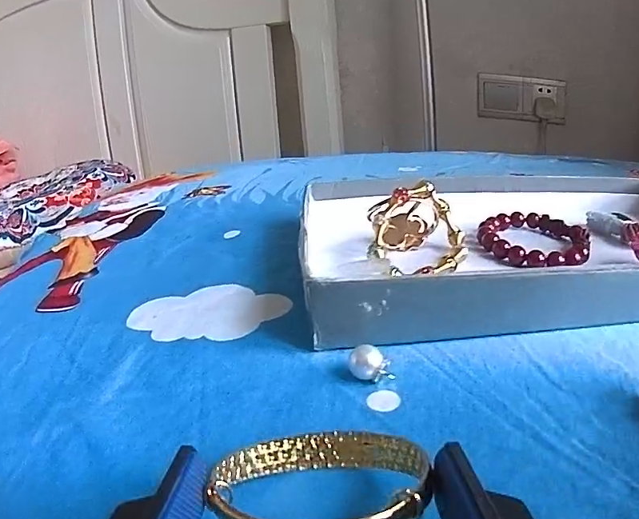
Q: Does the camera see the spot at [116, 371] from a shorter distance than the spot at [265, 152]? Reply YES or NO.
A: YES
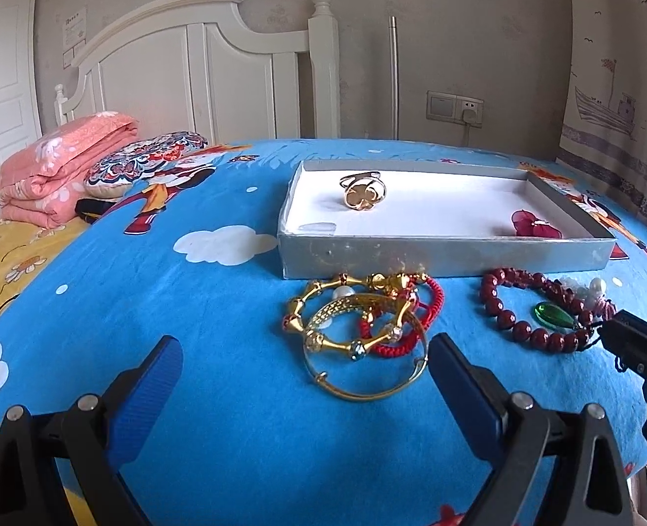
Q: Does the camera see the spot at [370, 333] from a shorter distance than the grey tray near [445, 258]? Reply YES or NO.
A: YES
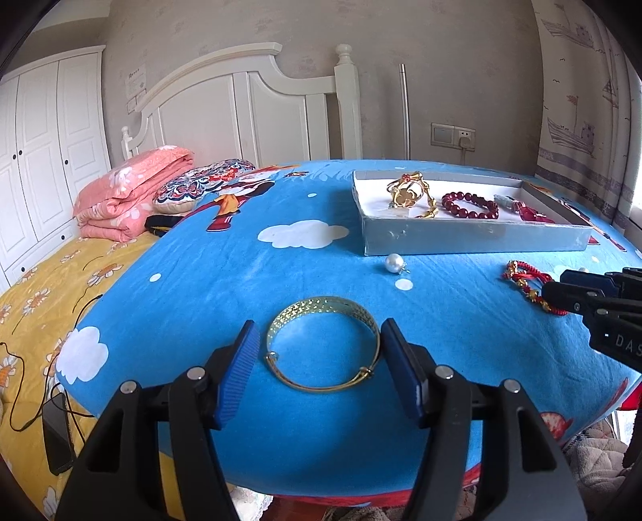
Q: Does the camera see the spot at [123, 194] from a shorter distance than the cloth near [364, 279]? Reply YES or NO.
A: NO
